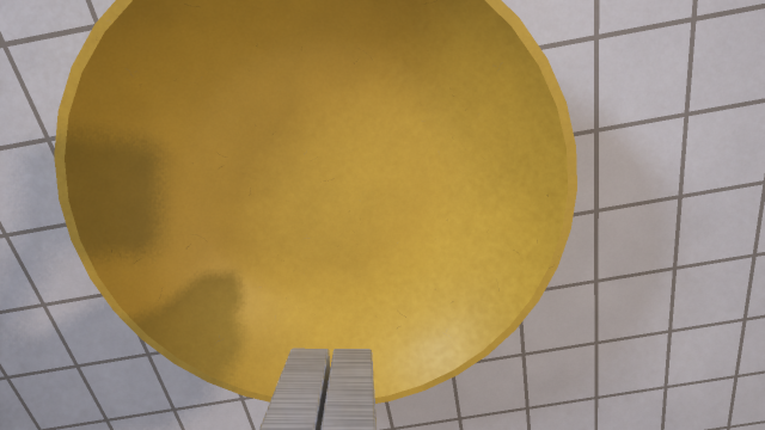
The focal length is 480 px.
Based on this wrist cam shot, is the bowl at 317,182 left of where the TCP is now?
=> Yes
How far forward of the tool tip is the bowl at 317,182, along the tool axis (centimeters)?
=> 10.2 cm
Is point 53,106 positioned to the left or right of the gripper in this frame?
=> Left
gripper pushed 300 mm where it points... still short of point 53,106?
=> No
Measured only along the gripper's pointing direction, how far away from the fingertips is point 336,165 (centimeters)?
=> 10.3 cm
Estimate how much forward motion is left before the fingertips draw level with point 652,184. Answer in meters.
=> 0.111 m
